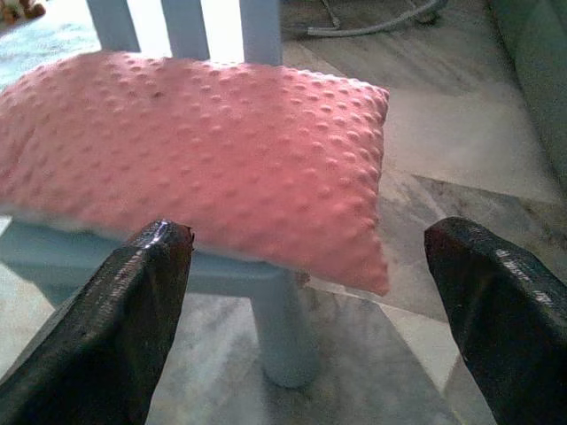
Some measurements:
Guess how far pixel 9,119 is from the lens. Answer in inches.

13.9 in.

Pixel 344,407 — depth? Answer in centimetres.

52.7 cm.

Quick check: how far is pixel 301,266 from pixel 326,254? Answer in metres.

0.023 m.

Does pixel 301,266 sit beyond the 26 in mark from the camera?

Nope.

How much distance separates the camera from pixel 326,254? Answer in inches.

10.9 in.

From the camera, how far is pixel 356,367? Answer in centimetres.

56.1 cm.

